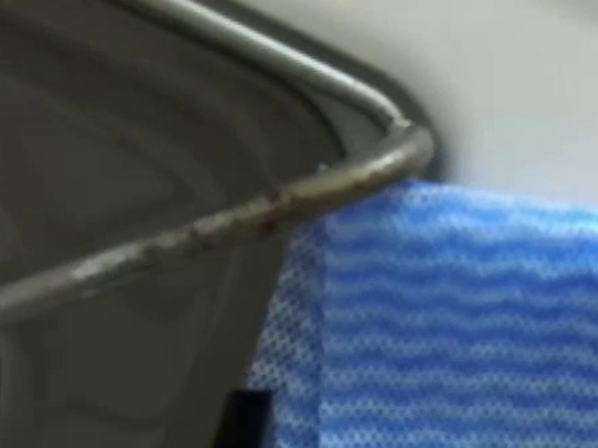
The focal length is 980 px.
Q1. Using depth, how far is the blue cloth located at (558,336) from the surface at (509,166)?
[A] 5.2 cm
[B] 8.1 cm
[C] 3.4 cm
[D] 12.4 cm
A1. [C]

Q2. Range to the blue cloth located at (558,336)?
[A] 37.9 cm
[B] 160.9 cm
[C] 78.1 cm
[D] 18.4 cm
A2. [D]

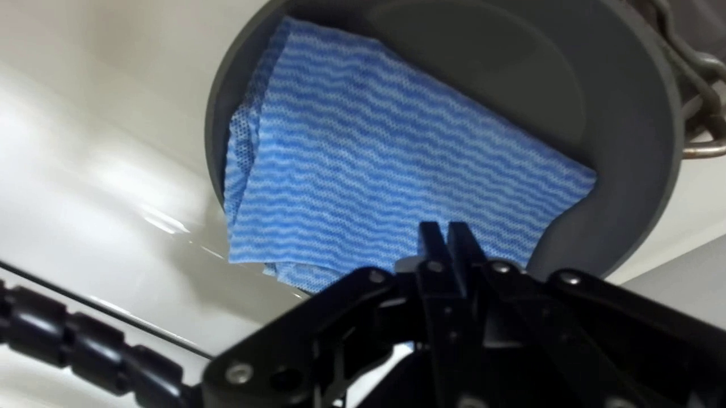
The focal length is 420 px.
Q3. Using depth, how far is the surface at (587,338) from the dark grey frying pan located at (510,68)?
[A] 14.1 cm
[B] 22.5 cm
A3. [A]

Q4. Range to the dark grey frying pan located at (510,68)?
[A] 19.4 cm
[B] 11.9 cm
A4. [A]

